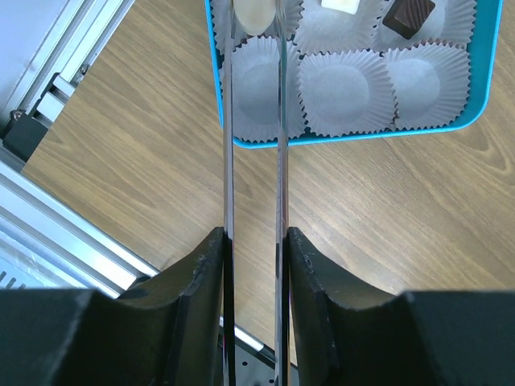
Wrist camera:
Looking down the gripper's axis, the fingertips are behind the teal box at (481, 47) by 132 millimeters.
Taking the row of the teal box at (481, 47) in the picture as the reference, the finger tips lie below it.
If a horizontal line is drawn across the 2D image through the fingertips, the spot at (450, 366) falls below it.
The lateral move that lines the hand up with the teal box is 154 millimeters right.
